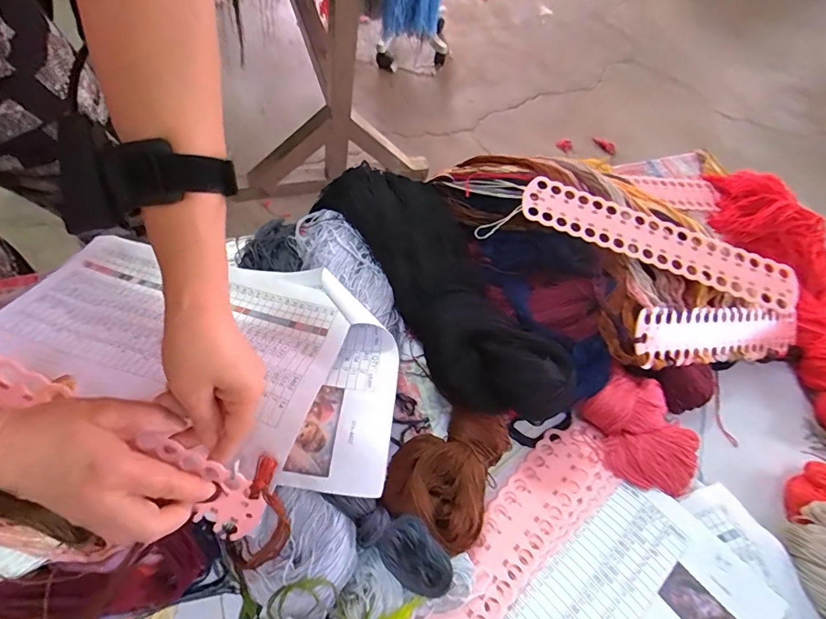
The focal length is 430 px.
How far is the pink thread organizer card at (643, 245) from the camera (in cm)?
46.7
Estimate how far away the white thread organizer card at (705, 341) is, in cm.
46.8
